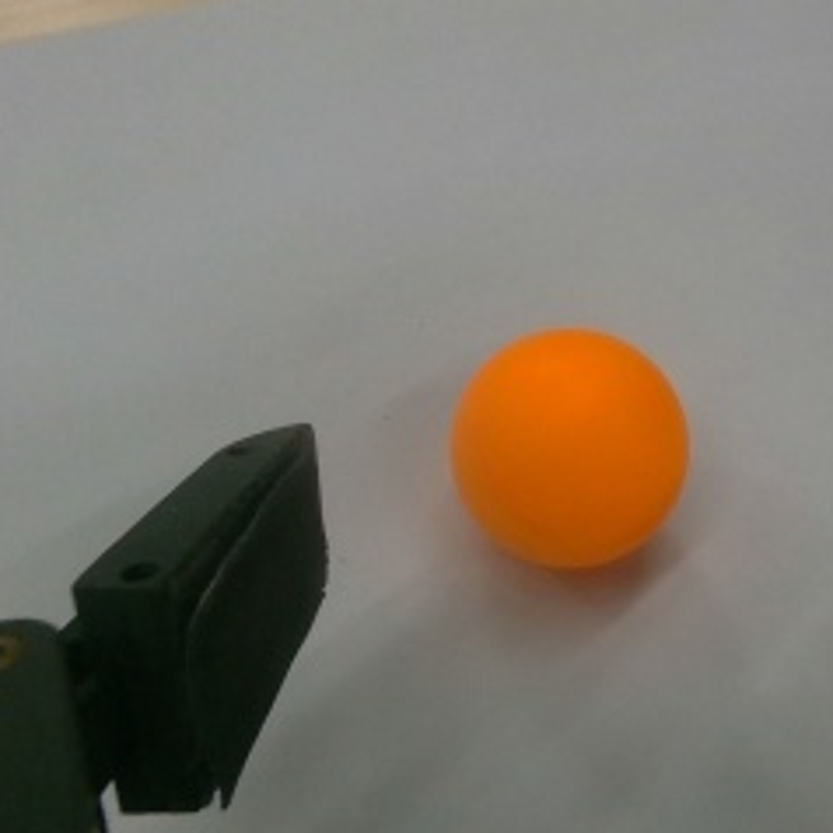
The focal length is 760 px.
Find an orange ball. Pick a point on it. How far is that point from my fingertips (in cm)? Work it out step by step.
Where the fingertips would meet: at (597, 470), depth ≈ 11.4 cm
Orange ball: at (568, 449), depth ≈ 11.3 cm
Ahead = object depth − fingertip depth = 11.3 − 11.4 = -0.1 cm
Right of the fingertips ≈ -0.4 cm
Down from the fingertips ≈ -0.3 cm
Total distance = √(ahead² + right² + down²) = √((-0.1)² + (-0.4)² + (-0.3)²) = 0.5 cm
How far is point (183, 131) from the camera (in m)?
0.196
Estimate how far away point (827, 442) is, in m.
0.164
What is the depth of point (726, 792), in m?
0.120
